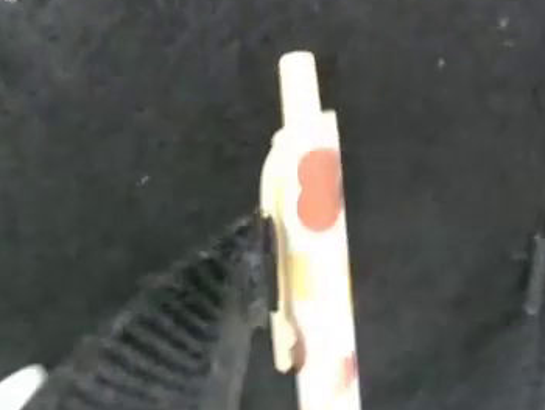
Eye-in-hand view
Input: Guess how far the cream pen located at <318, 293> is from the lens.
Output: 120 mm.
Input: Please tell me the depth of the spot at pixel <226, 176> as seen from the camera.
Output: Its depth is about 129 mm.
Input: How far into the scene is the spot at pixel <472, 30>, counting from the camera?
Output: It's roughly 117 mm from the lens.
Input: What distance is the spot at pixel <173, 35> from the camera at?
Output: Roughly 120 mm from the viewpoint.
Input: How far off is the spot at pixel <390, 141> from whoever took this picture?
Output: Its depth is about 125 mm.
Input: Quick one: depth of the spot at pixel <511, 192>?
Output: 127 mm or so.
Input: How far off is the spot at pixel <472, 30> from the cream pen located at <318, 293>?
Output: ~52 mm
